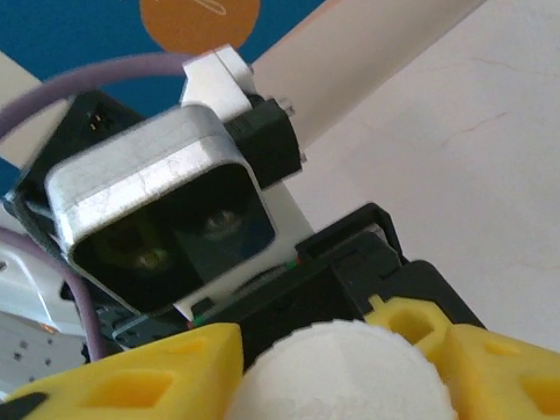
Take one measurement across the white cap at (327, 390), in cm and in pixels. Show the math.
Physical size ≈ 3.6 cm
Edge pixels: (237, 390), (446, 390)
Size in the image = 446 − 237 = 209 px
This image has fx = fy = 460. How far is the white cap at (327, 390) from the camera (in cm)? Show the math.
Depth = focal length × physical size / size in the image = 460 × 3.6 / 209 = 7.9 cm
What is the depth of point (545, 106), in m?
0.500
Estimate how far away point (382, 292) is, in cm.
13.1
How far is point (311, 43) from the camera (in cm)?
68.9
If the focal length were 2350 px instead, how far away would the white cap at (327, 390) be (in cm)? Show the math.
Depth = focal length × physical size / size in the image = 2350 × 3.6 / 209 = 40.5 cm
